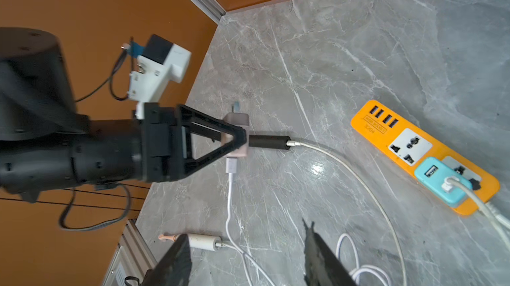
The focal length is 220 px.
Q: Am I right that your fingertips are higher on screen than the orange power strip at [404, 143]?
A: no
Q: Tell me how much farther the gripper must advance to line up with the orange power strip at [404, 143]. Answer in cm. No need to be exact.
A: 18
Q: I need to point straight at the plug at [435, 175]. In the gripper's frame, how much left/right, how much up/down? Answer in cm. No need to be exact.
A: right 18, then down 6
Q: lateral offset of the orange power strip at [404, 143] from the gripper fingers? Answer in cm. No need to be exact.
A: right 20
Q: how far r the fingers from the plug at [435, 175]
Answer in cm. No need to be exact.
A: 22
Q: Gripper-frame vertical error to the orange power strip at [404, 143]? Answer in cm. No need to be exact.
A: down 6
